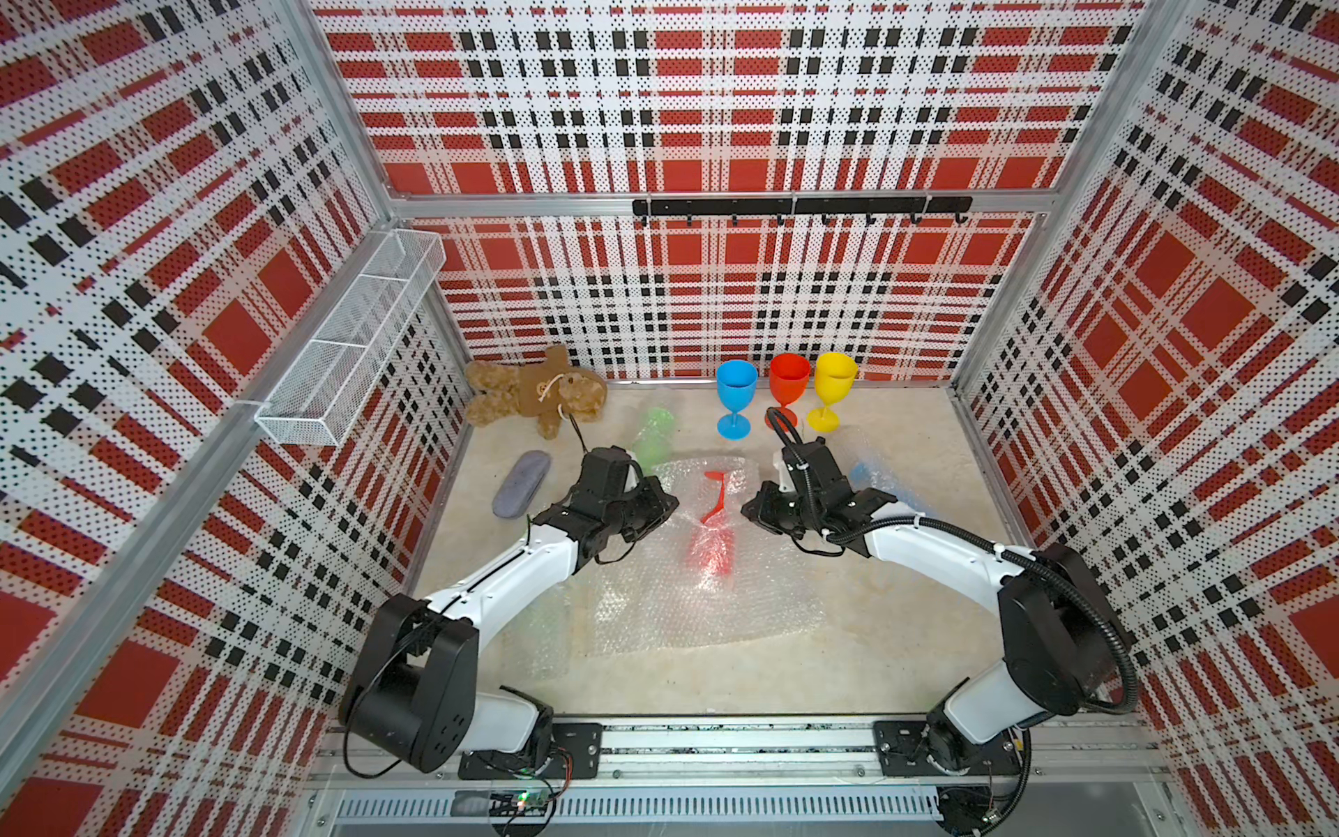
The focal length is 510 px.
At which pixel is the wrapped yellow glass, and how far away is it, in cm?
(832, 387), 105.3 cm
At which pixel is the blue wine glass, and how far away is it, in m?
(734, 426), 1.146 m
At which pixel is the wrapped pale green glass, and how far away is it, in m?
(545, 629), 0.787 m
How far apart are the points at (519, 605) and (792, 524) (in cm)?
39.9
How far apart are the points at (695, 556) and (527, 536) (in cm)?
32.5
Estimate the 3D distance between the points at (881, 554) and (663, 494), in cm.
36.0
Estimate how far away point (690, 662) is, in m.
0.830
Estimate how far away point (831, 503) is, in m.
0.687
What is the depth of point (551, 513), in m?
0.648
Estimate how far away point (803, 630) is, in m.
0.829
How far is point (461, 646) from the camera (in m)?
0.422
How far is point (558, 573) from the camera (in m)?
0.593
